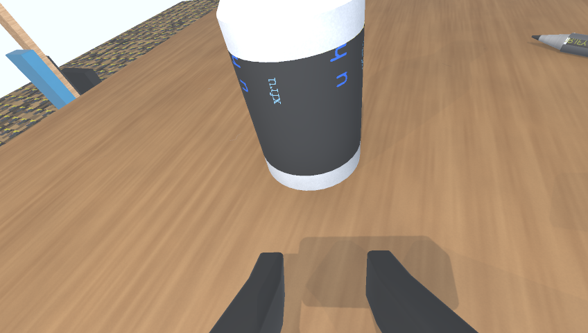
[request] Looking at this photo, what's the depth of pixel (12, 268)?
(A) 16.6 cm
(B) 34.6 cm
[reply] A
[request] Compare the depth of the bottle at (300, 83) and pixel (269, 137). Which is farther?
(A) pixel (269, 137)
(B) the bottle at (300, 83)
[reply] A
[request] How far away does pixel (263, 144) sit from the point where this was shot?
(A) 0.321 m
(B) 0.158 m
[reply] B
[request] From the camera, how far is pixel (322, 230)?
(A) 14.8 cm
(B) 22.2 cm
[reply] A
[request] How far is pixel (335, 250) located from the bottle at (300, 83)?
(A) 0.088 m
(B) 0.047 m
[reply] A
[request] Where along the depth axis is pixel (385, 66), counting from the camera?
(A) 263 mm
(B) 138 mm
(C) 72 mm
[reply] A
